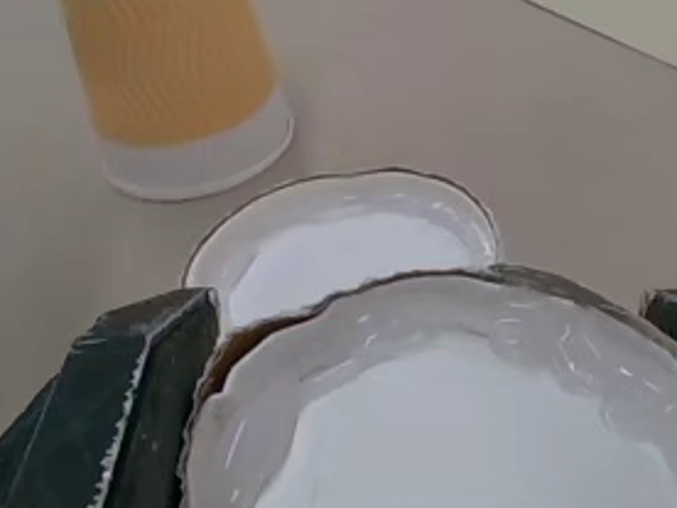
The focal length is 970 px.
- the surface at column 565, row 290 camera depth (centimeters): 9.0
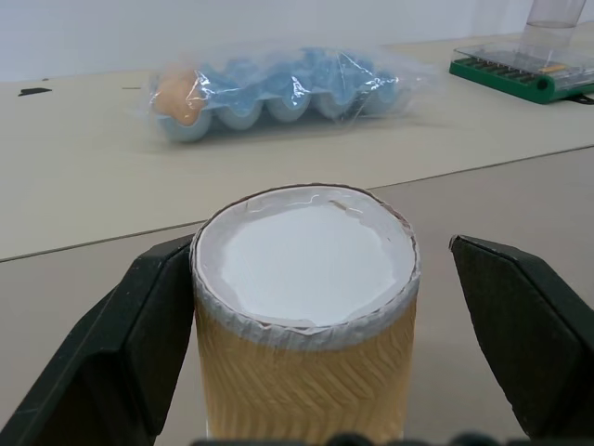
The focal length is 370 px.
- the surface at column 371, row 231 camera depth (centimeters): 9.2
